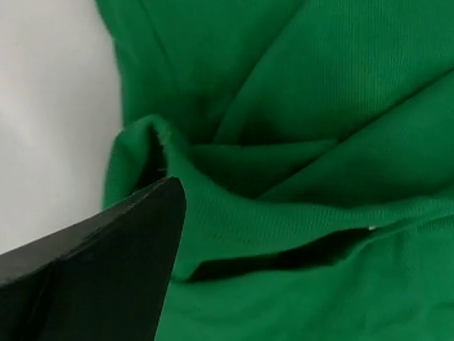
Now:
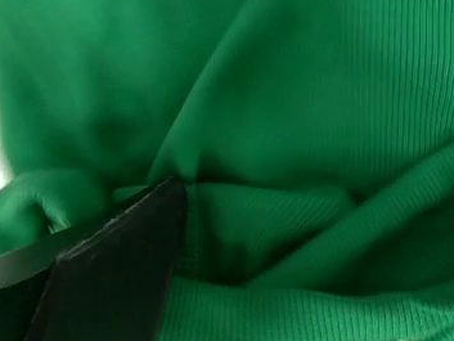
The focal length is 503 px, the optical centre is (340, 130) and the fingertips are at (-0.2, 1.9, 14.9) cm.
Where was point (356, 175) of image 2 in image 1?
[341, 124]
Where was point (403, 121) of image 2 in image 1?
[372, 90]
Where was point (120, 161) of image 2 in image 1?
[203, 122]
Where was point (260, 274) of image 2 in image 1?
[279, 183]
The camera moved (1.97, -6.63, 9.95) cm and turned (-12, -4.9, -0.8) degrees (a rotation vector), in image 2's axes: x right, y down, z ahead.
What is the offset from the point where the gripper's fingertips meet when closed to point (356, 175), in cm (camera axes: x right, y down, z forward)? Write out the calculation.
Match in image 1: (341, 124)
Lens distortion: small
With the camera's turn undone = (341, 124) rotated by (12, 4.9, 0.8) degrees = (386, 17)
Parallax in y = 17 - 175 = -158 px
Pixels from centre = 17 - 130 = -113 px
Depth = (focal length * move down - pixels from centre * move ahead) / parallax = (503 * (-6.63) - (-113) * 9.95) / (-158) = (-3334.89 - (-1124.35)) / (-158) = -2210.54 / (-158) = 14.0 cm
Right of the camera = (x - centre x) * depth / focal length = (356 - 340) * 14.0 / 503 = 0.4 cm
Down from the camera = (y - centre y) * depth / focal length = (175 - 130) * 14.0 / 503 = 1.3 cm
From the fingertips = (right, down, depth) - fingertips = (0.4, 1.3, 14.0) - (-0.2, 1.9, 14.9) = (0.6, -0.6, -0.9) cm
Between the fingers? maybe
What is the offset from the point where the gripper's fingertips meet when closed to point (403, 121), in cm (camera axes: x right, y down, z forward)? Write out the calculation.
Match in image 1: (372, 90)
Lens distortion: small
With the camera's turn undone = (372, 90) rotated by (12, 4.9, 0.8) degrees = (419, -20)
Parallax in y = -20 - 121 = -141 px
Pixels from centre = -20 - 130 = -150 px
Depth = (focal length * move down - pixels from centre * move ahead) / parallax = (503 * (-6.63) - (-150) * 9.95) / (-141) = (-3334.89 - (-1492.5)) / (-141) = -1842.39 / (-141) = 13.1 cm
Right of the camera = (x - centre x) * depth / focal length = (403 - 340) * 13.1 / 503 = 1.6 cm
Down from the camera = (y - centre y) * depth / focal length = (121 - 130) * 13.1 / 503 = -0.2 cm
From the fingertips = (right, down, depth) - fingertips = (1.6, -0.2, 13.1) - (-0.2, 1.9, 14.9) = (1.8, -2.1, -1.8) cm
Between the fingers? no
